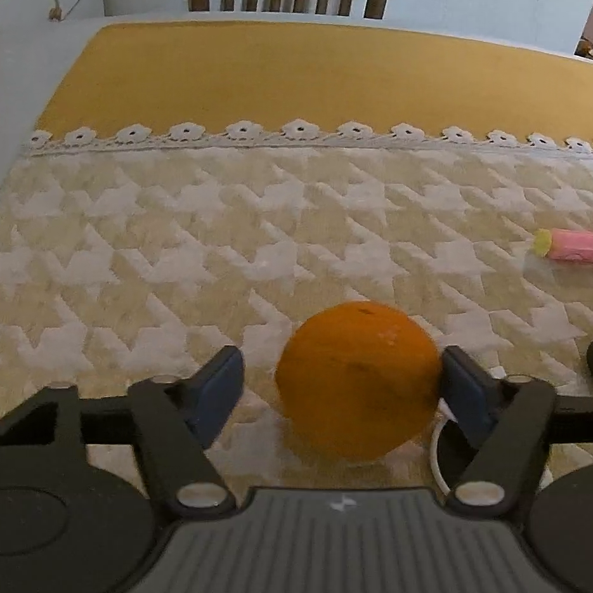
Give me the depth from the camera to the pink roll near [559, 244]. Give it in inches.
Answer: 9
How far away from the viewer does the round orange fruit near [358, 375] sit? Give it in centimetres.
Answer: 13
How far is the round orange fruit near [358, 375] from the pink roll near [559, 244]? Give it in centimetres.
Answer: 16
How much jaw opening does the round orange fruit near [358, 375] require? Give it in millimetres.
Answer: 50
